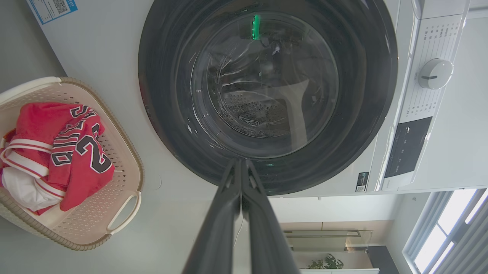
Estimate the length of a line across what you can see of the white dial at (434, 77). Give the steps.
Real size ≈ 4.6 cm
Edge pixels: (432, 89), (438, 58)
Size in pixels = √((438 − 432)² + (89 − 58)²) = 32 px
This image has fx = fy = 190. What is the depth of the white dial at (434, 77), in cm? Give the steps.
Depth = focal length × real size ÷ size in pixels = 190 × 4.6 ÷ 32 = 27.3 cm
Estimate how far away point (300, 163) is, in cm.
37.7
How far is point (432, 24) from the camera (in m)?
0.248
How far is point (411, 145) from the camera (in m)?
0.347
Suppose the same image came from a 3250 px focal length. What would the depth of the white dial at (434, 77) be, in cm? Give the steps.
Depth = focal length × real size ÷ size in pixels = 3250 × 4.6 ÷ 32 = 467.2 cm
